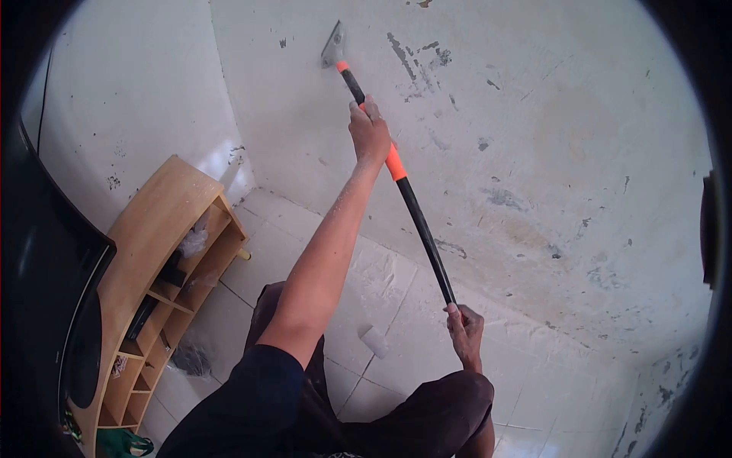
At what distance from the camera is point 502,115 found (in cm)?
31.6

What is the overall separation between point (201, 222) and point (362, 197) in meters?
0.473

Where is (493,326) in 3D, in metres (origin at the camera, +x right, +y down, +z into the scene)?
(0.486, 0.354, 0.710)

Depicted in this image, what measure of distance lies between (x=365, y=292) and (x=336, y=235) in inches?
18.95

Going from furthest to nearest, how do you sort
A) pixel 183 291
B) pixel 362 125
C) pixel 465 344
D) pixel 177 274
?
pixel 183 291 > pixel 177 274 > pixel 465 344 > pixel 362 125

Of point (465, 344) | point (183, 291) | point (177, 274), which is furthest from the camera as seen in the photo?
point (183, 291)

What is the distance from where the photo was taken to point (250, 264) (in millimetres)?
787

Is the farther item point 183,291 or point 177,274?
point 183,291

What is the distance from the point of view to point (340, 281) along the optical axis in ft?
1.084

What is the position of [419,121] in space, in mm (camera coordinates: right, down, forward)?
(116, -215, 422)

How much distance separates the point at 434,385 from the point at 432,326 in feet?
1.355

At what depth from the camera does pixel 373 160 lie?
35.3cm

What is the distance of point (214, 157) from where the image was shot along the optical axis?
2.313ft

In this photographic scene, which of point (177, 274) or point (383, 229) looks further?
point (383, 229)

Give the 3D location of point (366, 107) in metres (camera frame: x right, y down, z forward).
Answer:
(0.009, -0.207, 0.359)

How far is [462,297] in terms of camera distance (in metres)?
0.783

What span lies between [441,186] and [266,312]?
0.450m

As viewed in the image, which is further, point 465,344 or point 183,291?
point 183,291

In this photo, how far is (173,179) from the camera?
47.8 cm

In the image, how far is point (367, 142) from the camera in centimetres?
35.7

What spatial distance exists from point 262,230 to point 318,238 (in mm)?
625

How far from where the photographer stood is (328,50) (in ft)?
1.176

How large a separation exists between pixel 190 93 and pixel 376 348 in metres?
0.987
